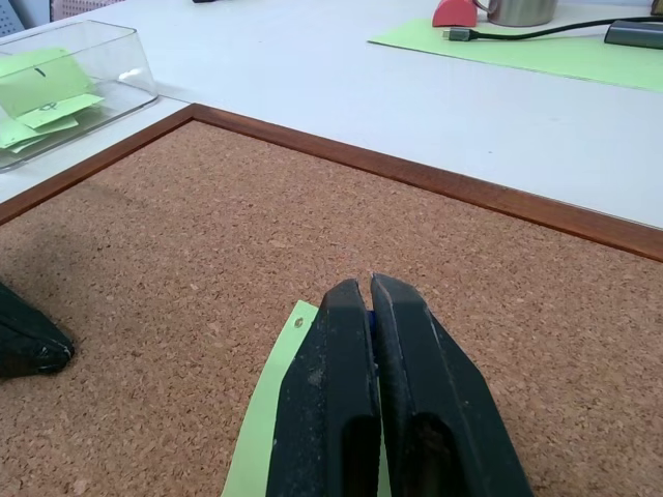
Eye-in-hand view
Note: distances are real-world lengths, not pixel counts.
Going straight from the point at <400, 153> to the point at <316, 282> covers 4.9 inches.
The depth of the point at <323, 256> is 7.0 inches.
Between the point at <316, 282> and the point at <42, 196>, the one more in the foreground is the point at <316, 282>.
The segment joining the point at <276, 350> and the point at <42, 196> has a length of 7.1 inches.
Compared with the point at <276, 350>, the point at <606, 209> is farther from the lens by 2.2 inches.
Of the two, the point at <400, 153> and the point at <104, 283>, the one nearest the camera is the point at <104, 283>.
The point at <104, 283> and the point at <323, 256> sit about 3.8 inches from each other.
